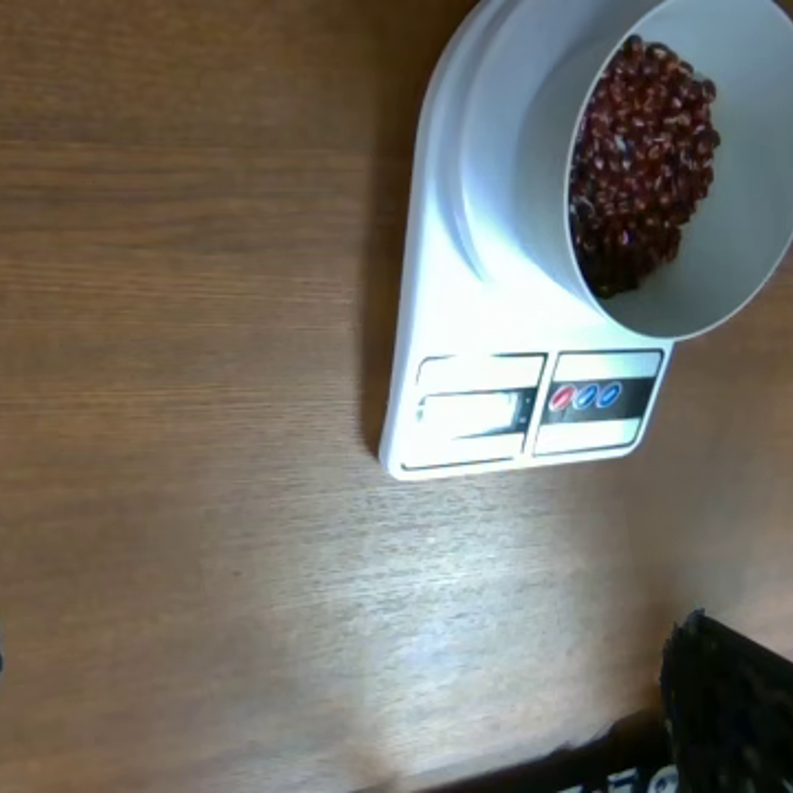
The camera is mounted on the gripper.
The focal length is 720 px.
Input: need to line the fingers up with the bowl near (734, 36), which way, left or right?
Output: Confirmed: right.
Input: How much farther forward along the gripper's pointing direction is the bowl than the fingertips in centimetres?
Output: The bowl is 21.9 cm ahead.
Input: How far off is the scale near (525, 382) from whoever took this picture in centimetres?
Output: 33.1 cm.
Input: The gripper needs to line up with the scale; what side-to-side move does that take in centimetres?
Output: 8.5 cm to the right.
